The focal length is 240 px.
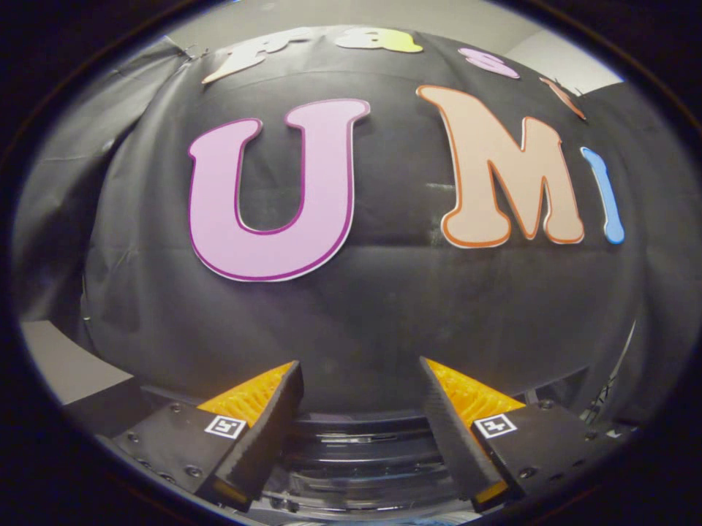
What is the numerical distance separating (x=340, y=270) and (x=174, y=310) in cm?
29.3

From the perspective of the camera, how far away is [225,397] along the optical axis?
83 mm

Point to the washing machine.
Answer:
(362, 456)

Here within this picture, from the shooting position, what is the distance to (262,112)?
0.297 meters

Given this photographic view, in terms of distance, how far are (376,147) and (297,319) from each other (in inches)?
11.04

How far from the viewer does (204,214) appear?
11.98 inches

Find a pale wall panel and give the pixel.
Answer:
[66,361]

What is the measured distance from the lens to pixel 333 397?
0.960 ft

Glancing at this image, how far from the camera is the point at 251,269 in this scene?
0.977ft

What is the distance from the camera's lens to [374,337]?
0.948 ft

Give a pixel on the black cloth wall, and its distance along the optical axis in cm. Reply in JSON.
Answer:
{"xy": [406, 306], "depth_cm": 28.6}

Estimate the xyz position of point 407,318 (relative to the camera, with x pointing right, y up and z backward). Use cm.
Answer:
(7.0, -8.0, -28.6)

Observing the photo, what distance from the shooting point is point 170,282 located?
31.2cm

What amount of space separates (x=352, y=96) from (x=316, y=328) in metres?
0.399

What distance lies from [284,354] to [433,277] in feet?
0.753

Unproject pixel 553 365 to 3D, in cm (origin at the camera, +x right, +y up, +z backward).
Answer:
(36.6, -21.3, -27.9)

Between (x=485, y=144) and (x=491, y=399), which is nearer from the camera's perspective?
(x=491, y=399)

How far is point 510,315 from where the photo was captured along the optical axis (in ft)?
0.920

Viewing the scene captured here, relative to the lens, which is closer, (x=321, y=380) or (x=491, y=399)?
(x=491, y=399)
